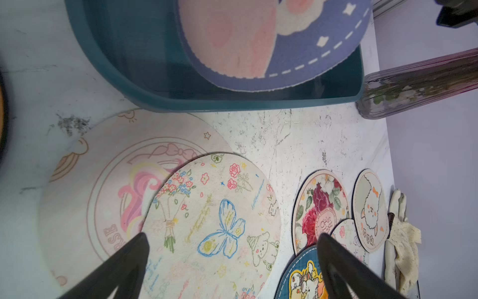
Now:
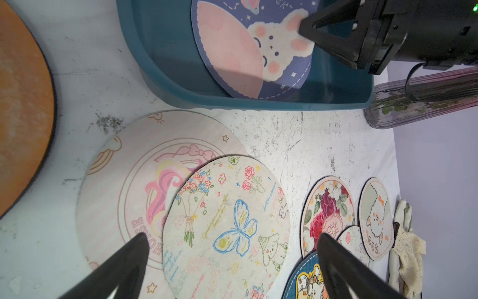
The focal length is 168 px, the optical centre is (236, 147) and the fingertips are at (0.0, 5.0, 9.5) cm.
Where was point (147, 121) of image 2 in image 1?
[117, 121]
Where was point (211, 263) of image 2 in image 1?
[195, 268]
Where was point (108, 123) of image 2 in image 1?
[71, 125]
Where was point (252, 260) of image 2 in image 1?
[241, 261]
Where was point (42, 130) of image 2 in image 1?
out of view
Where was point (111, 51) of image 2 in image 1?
[71, 46]
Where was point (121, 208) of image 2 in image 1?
[91, 215]
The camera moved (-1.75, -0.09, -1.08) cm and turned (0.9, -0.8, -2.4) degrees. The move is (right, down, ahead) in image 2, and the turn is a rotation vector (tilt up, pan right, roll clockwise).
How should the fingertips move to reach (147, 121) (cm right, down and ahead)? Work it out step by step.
In image 1: (117, 121)
Lens distortion: small
Corrected for the turn = (117, 121) rotated by (-0.9, 0.8, 2.4) degrees = (122, 119)
Shift in x = 122 − 147 = -25 px
Pixels from centre = 122 − 236 = -114 px
Depth = (focal length × move right − pixels from centre × move ahead) / shift = (168 × (-1.75) − (-114) × (-1.08)) / (-25) = (-294 − 123.12) / (-25) = -417.12 / (-25) = 16.7 cm
Right of the camera ≈ -8.9 cm
Down from the camera ≈ -2.4 cm
Offset = (right, down, depth) − fingertips = (-8.9, -2.4, 16.7) − (0.0, 5.0, 9.5) = (-8.9, -7.4, 7.2) cm
Between the fingers? no
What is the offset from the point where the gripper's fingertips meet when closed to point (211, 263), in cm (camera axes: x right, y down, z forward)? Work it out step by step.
In image 1: (195, 268)
Lens distortion: small
Corrected for the turn = (195, 268) rotated by (-0.9, 0.8, 2.4) degrees = (192, 270)
Shift in x = 192 − 211 = -19 px
Pixels from centre = 192 − 236 = -44 px
Depth = (focal length × move right − pixels from centre × move ahead) / shift = (168 × (-1.75) − (-44) × (-1.08)) / (-19) = (-294 − 47.52) / (-19) = -341.52 / (-19) = 18.0 cm
Right of the camera ≈ -2.7 cm
Down from the camera ≈ 11.6 cm
Offset = (right, down, depth) − fingertips = (-2.7, 11.6, 18.0) − (0.0, 5.0, 9.5) = (-2.7, 6.6, 8.5) cm
Between the fingers? no
